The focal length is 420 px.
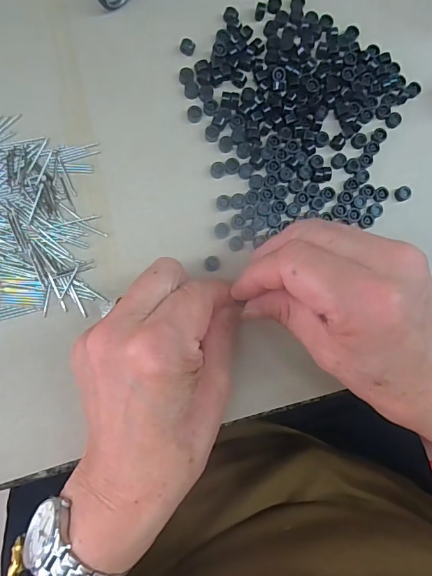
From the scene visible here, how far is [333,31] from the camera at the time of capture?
26.9 centimetres

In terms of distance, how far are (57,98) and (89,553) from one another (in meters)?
0.244

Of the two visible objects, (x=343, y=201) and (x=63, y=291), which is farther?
(x=343, y=201)

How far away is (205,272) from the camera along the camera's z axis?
0.822 ft

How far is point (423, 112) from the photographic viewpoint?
10.88 inches

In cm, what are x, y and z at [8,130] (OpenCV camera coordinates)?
(-12.2, -9.3, 24.4)

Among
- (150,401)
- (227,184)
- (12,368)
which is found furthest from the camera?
(227,184)

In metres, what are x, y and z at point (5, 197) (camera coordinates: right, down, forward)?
(-0.120, -0.052, 0.237)

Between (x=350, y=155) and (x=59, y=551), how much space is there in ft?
0.886

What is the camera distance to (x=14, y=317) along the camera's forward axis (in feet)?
0.766

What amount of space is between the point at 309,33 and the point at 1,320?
258mm

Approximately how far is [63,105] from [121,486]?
21.4 cm

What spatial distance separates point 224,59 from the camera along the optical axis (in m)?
0.256

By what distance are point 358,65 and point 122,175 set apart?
0.551ft

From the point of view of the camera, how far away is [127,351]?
17.1 cm

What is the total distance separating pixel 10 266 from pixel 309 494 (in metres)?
0.227

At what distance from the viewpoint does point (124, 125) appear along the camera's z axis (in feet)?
0.828

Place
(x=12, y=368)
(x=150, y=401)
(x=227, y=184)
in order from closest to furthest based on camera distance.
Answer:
1. (x=150, y=401)
2. (x=12, y=368)
3. (x=227, y=184)

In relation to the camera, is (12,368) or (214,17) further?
(214,17)

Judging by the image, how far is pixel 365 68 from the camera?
269mm

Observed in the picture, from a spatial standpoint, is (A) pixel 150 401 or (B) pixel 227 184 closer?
(A) pixel 150 401

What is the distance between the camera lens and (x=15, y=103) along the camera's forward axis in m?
0.247

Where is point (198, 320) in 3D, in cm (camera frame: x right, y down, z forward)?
(-0.8, 1.5, 18.9)
